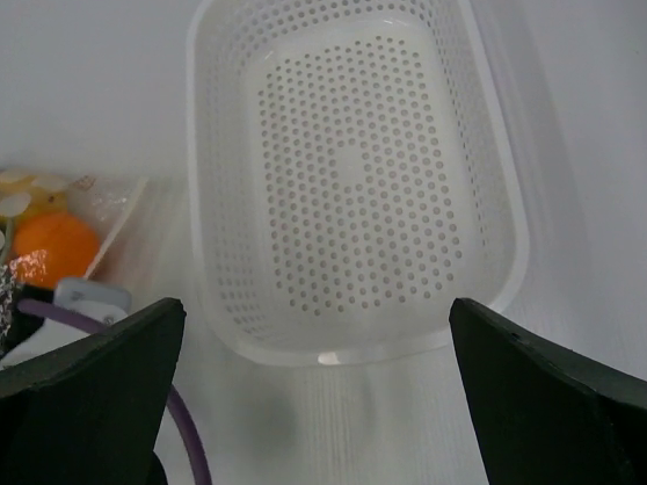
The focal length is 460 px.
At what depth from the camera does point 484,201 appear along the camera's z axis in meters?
0.357

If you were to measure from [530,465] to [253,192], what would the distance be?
0.376m

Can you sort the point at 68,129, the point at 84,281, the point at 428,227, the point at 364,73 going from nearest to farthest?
the point at 84,281 < the point at 428,227 < the point at 364,73 < the point at 68,129

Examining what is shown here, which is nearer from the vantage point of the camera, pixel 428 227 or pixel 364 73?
pixel 428 227

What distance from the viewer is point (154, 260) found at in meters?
0.452

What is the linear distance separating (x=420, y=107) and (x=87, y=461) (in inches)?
15.74

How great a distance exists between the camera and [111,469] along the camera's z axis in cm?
9.9

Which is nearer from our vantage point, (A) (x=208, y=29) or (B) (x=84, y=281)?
(B) (x=84, y=281)

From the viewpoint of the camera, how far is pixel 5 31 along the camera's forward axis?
0.589 m

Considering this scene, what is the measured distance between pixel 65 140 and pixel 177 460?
37.0 centimetres

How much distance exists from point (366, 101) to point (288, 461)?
1.089 ft

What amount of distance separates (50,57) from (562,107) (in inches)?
22.94

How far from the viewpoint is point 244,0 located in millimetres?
420

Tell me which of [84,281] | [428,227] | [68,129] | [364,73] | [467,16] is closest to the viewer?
[84,281]

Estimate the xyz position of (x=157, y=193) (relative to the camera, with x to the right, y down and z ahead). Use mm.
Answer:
(-173, -51, 472)

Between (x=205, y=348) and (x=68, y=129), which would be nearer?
(x=205, y=348)

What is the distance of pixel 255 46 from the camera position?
18.20 inches

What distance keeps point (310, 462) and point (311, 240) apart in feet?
0.617

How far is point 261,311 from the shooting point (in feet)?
1.284

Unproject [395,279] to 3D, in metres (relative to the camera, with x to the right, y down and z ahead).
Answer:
(0.062, 0.031, 0.391)

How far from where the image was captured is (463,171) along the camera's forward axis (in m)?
0.396

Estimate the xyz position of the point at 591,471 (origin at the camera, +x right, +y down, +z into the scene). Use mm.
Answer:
(43, 37, 72)

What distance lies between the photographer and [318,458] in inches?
14.61
